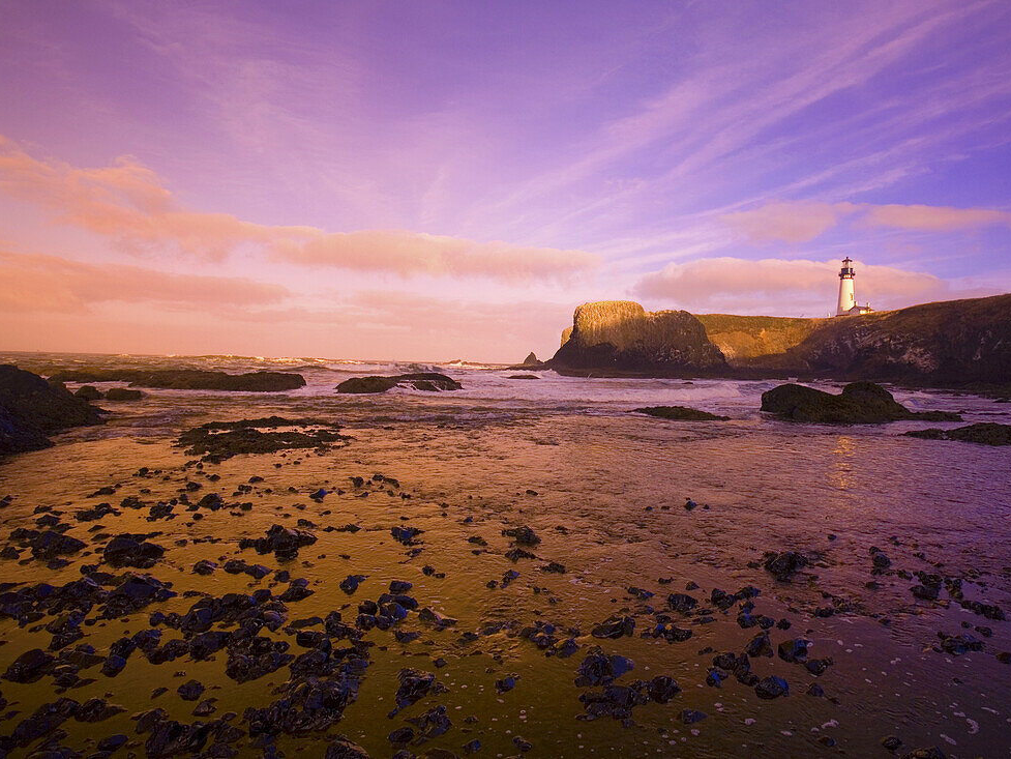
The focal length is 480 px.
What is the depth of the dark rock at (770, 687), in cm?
421.9
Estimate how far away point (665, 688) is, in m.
4.20
